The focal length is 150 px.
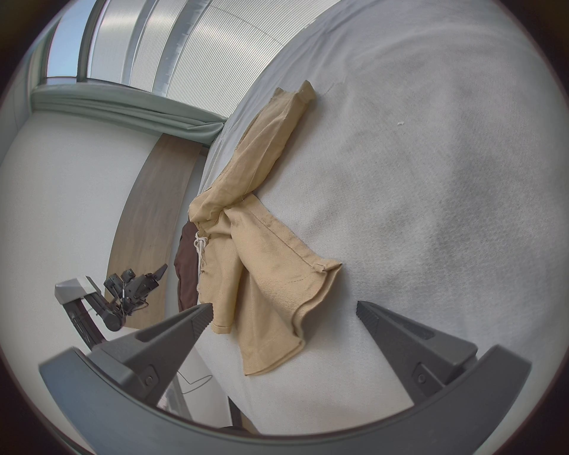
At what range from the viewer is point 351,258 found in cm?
9.6

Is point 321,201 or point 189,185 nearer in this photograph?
point 321,201

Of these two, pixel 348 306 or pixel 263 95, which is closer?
pixel 348 306

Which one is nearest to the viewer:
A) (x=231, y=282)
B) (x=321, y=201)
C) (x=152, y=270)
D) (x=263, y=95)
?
(x=321, y=201)

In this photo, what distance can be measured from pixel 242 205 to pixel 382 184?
0.670 ft

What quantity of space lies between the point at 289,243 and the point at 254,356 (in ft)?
0.469

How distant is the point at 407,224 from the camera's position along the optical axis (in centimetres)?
7.1

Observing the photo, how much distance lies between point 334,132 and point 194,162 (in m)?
1.354

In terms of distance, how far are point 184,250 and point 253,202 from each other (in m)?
0.449

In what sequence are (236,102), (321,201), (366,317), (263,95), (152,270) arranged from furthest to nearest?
(236,102) > (152,270) > (263,95) > (321,201) > (366,317)

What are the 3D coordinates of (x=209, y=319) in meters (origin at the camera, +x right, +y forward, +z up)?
(-0.049, 0.087, -0.060)

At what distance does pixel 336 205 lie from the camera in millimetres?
115

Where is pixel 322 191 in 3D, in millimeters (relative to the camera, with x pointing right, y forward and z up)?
(34, 129, 32)

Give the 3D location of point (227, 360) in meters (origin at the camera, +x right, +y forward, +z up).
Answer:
(-0.093, 0.199, -0.221)

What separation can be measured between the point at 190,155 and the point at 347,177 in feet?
4.709

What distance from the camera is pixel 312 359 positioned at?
9.5cm

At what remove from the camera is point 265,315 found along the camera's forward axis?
0.484 feet

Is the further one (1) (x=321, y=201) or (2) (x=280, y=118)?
(2) (x=280, y=118)

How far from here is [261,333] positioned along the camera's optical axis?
0.145 metres

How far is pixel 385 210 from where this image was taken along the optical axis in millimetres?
84

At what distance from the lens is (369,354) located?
67 millimetres

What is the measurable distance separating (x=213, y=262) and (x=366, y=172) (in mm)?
339

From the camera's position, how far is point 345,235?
103mm
